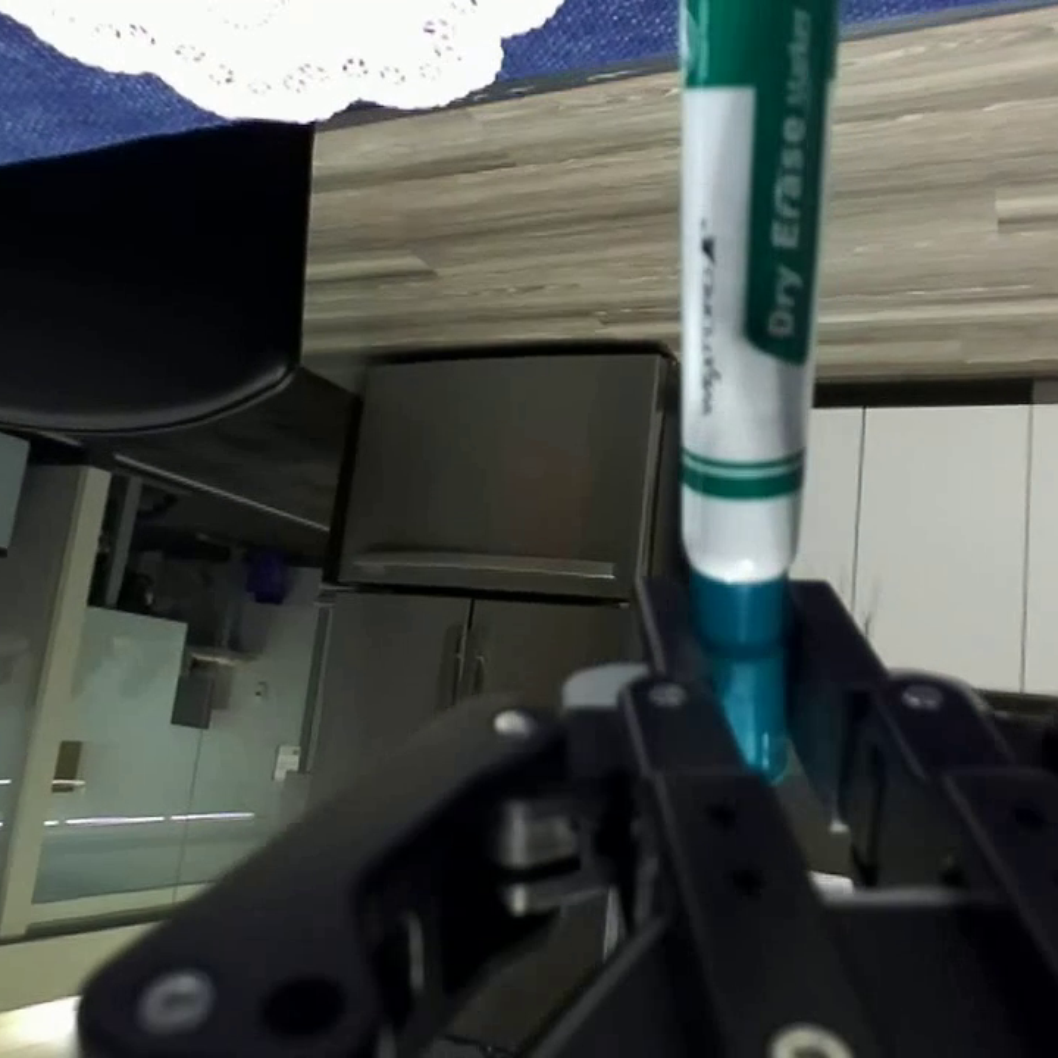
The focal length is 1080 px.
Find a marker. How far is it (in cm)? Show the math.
Pixel: (754, 296)
Edges: (682, 390), (808, 390)
Size in pixels = 808 - 682 = 126 px
True size: about 1.6 cm
Depth = focal length * true size / size in pixels = 1080 * 1.6 / 126 = 13.7 cm
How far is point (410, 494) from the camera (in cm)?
318.5
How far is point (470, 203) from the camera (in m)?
2.256
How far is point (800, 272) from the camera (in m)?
0.130
